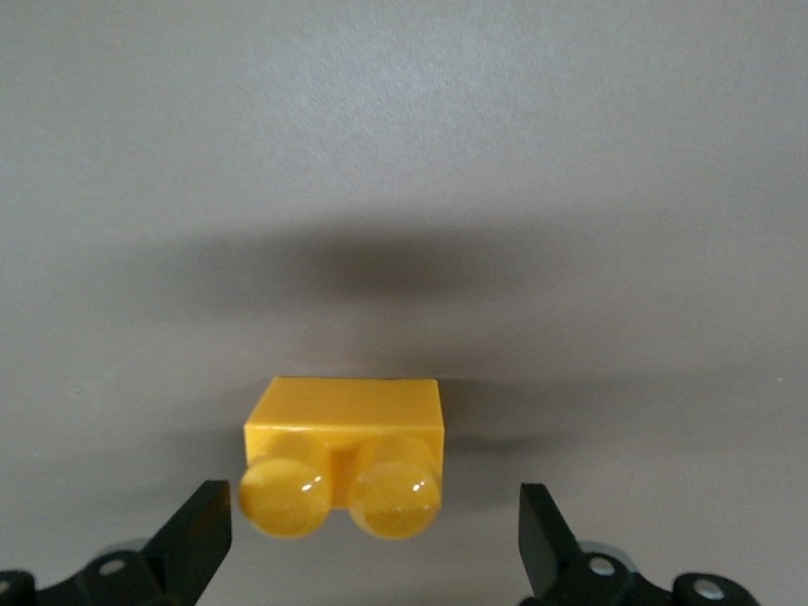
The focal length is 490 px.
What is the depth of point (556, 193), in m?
0.17
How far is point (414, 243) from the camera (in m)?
0.17
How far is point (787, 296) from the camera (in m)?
0.18
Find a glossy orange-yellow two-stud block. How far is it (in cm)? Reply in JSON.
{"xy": [355, 445], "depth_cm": 15.6}
